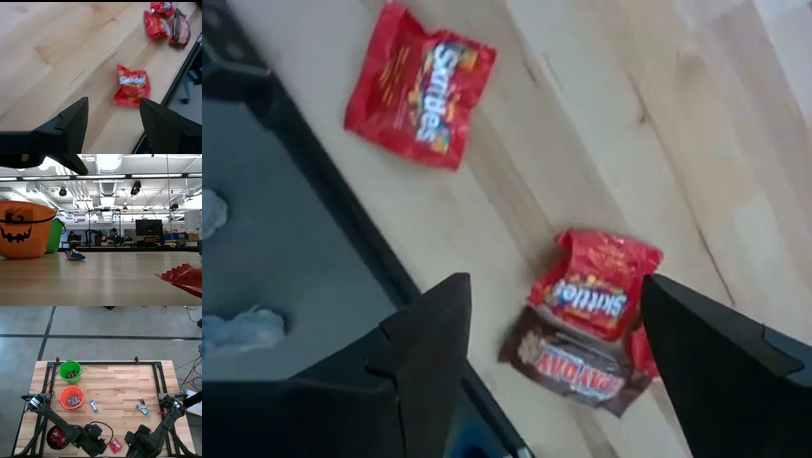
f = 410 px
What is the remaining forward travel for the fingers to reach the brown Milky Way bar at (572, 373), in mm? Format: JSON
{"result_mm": 118}
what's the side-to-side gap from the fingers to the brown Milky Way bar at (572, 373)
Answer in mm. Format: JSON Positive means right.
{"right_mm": 17}
